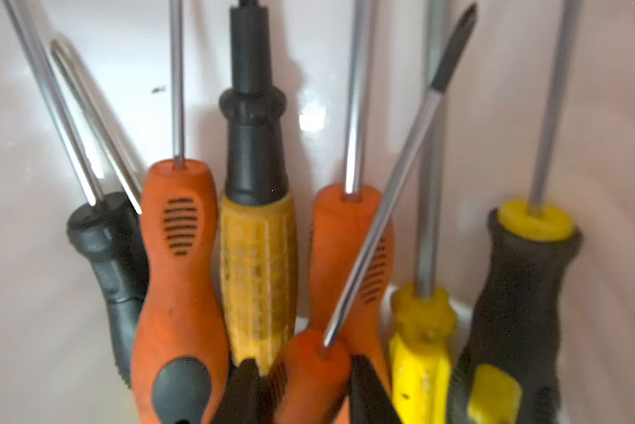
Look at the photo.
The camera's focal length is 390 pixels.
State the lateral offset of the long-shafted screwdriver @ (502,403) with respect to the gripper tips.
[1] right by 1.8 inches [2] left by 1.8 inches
1
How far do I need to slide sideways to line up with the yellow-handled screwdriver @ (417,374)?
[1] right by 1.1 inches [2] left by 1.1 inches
1
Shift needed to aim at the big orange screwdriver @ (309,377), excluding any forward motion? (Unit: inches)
Left by 0.1 inches / up by 0.1 inches
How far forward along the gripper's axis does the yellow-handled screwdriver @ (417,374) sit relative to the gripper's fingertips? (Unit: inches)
0.3 inches
